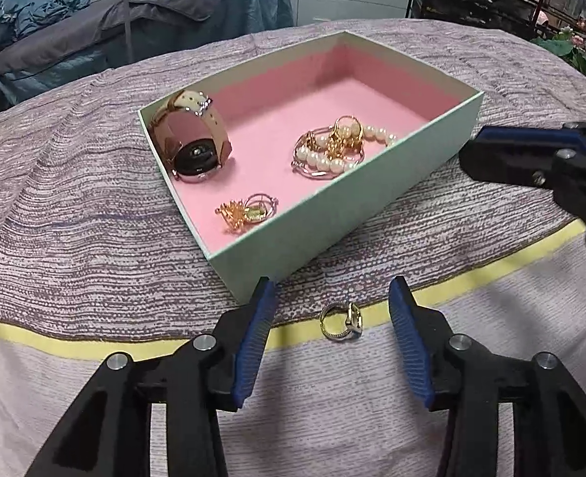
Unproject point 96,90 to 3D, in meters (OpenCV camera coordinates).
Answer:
(-0.265, -0.179, 0.305)

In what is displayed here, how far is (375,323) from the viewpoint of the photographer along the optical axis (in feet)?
0.46

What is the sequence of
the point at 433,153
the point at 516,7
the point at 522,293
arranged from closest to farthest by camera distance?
the point at 522,293, the point at 433,153, the point at 516,7

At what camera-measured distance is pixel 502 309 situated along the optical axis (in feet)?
0.43

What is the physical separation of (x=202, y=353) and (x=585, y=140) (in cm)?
15.9

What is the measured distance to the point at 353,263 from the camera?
0.16 metres

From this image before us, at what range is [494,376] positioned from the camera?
5.9cm

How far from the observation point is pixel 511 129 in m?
0.10

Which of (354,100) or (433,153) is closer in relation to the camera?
(433,153)

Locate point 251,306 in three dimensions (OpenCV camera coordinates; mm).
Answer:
(-15, 23, 104)

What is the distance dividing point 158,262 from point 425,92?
0.742 feet

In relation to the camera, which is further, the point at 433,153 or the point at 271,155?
the point at 271,155

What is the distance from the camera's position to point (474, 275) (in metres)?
0.14

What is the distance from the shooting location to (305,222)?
134 mm

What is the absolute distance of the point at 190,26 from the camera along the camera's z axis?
0.63 m

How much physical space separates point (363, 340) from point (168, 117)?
7.65 inches

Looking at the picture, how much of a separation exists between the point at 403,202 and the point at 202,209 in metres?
0.13

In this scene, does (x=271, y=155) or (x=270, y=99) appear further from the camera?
(x=270, y=99)

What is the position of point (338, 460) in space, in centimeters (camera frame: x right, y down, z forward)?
(1.5, 9.4, 10.2)

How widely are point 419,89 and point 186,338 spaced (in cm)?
23.7

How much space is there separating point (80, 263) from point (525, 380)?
226mm

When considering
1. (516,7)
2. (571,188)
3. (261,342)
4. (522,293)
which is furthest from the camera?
(516,7)

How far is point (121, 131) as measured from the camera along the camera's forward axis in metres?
0.24
